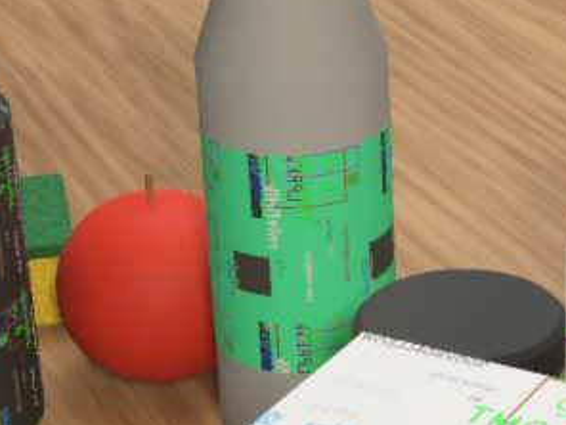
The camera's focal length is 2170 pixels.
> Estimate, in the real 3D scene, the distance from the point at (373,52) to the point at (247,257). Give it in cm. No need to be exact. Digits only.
8
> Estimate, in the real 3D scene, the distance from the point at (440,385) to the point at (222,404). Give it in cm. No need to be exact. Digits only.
34
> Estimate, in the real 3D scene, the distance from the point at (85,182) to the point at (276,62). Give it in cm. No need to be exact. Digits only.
30
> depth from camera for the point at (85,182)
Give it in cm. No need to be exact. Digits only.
94
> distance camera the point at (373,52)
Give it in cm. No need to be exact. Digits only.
66
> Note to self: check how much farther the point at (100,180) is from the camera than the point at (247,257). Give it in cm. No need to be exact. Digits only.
26
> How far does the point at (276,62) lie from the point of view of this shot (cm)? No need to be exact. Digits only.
65
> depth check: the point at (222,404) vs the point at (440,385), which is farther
point at (222,404)
